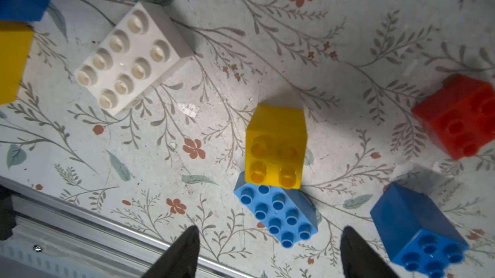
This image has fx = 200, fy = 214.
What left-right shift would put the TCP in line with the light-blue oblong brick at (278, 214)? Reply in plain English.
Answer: 3 mm to the right, approximately.
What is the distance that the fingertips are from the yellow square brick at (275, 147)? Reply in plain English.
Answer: The gap is 40 mm.
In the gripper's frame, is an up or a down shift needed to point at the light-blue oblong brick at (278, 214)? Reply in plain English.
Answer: It's down in the gripper's frame.
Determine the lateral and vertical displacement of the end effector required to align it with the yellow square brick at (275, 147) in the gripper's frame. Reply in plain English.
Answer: Move the gripper 1 mm to the right and 33 mm up.
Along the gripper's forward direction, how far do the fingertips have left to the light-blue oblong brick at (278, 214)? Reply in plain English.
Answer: Estimated 39 mm.
